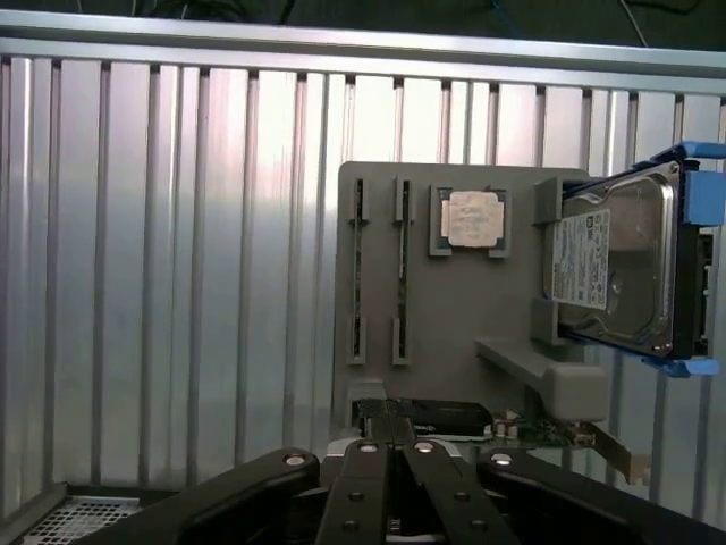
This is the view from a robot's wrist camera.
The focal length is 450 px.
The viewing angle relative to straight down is 2 degrees.
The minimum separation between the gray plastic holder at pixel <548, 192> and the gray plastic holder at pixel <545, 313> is 57 mm.
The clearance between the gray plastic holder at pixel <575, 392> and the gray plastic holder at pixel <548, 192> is 90 mm.
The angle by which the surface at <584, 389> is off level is 2 degrees.
